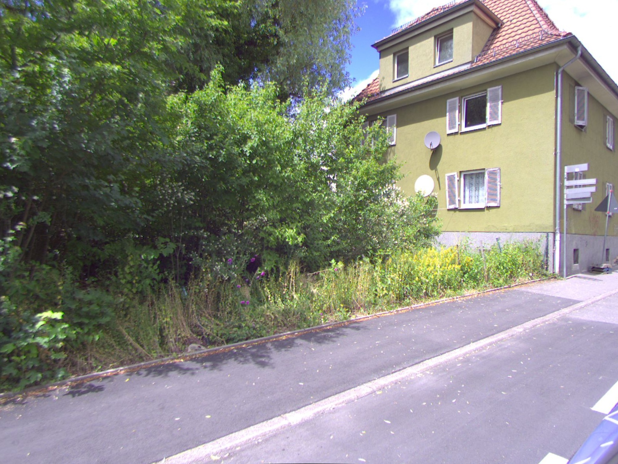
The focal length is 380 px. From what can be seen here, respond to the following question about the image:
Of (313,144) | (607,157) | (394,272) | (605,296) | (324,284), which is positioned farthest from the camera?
(607,157)

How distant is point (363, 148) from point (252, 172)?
236 centimetres

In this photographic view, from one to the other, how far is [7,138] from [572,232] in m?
14.8

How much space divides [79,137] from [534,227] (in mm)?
12789

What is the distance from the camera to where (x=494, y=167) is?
13.2 m

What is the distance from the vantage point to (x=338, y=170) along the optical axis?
347 inches

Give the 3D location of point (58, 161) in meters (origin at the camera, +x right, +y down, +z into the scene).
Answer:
(-2.57, -0.69, 3.91)

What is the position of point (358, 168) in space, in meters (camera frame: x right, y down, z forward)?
(1.15, -1.43, 8.94)

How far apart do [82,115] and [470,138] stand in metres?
12.9

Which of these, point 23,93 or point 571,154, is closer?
point 23,93

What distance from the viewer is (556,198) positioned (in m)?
11.8

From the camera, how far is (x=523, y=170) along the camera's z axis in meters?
12.6

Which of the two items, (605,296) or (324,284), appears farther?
(605,296)

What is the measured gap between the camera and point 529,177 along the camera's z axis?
40.8 feet

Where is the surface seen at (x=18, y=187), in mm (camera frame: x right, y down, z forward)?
(-2889, -428, 3801)

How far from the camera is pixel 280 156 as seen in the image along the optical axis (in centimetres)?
652

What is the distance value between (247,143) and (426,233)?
305 inches

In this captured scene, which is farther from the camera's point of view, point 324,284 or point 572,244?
point 572,244

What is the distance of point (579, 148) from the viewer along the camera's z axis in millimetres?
13239

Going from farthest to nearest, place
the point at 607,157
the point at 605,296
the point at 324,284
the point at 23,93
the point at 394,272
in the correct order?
the point at 607,157, the point at 605,296, the point at 394,272, the point at 324,284, the point at 23,93

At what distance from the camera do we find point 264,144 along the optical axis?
636cm

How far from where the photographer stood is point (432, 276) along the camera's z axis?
8.03 m

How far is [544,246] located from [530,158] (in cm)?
273
